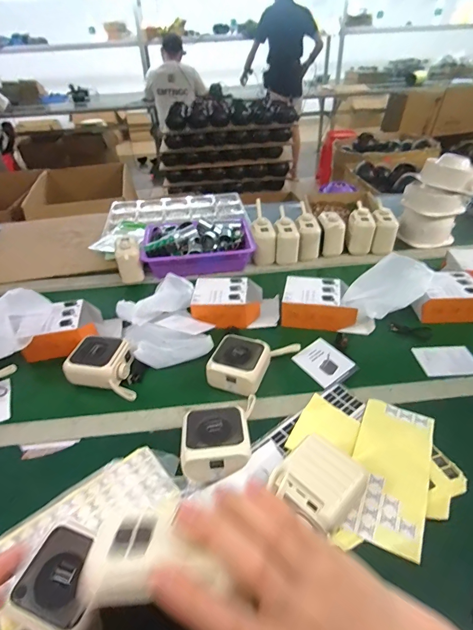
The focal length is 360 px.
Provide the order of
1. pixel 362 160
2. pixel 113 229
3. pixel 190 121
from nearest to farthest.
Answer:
pixel 113 229 < pixel 362 160 < pixel 190 121

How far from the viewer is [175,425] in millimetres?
557

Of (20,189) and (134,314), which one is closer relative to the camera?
(134,314)

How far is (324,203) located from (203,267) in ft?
1.701

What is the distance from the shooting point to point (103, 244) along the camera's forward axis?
984 millimetres

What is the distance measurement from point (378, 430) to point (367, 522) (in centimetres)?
12.8

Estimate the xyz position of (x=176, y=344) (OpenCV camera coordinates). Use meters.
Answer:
(-0.110, 0.053, 0.662)

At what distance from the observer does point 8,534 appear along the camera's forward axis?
436mm

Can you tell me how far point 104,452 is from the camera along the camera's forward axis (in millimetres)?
531

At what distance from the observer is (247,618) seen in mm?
172

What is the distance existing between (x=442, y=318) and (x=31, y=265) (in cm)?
103.1

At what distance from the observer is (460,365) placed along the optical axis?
0.641 m

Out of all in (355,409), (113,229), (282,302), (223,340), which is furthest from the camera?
(113,229)

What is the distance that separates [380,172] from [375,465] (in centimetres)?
159.0

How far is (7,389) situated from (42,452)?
181mm

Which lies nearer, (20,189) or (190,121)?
(20,189)

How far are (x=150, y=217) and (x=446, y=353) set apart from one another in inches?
37.13

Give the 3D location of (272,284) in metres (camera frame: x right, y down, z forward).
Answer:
(0.093, -0.079, 0.933)

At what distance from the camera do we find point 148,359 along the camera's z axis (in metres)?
0.650

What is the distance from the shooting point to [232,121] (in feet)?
7.622

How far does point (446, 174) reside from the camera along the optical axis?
2.993 feet

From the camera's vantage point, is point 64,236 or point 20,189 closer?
point 64,236

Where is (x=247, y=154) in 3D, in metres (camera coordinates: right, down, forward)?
(0.073, -1.064, 2.405)
